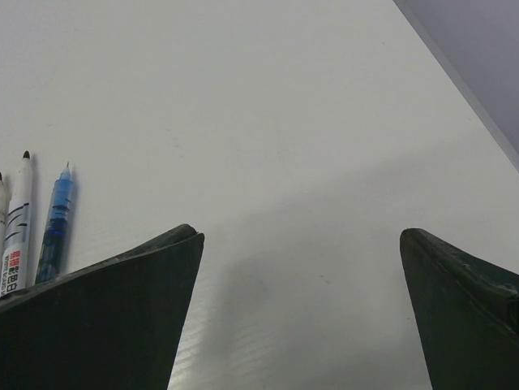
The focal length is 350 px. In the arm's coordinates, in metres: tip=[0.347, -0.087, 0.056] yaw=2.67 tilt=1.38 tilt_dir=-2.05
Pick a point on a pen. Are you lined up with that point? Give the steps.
Pen: pixel (61, 201)
Spot straight below the gripper: (294, 271)
Error right in the picture ≈ -0.135 m
Error up in the picture ≈ 0.036 m
Picture right, in the arm's axes = (cos(yaw), sin(yaw)) = (cos(2.67), sin(2.67)) = (-0.891, 0.454)
Picture up, in the arm's axes = (-sin(yaw), cos(yaw)) = (-0.454, -0.891)
Move = error right × picture right + error up × picture up = -0.135 × (-0.891, 0.454) + 0.036 × (-0.454, -0.891) = (0.104, -0.093) m
Goal = tip + move = (0.347, -0.087) + (0.104, -0.093) = (0.451, -0.180) m
Length of the move = √(0.104² + (-0.093)²) = 0.140 m
Lined up (within 0.02 m)? 0.140 ≥ 0.02, so no
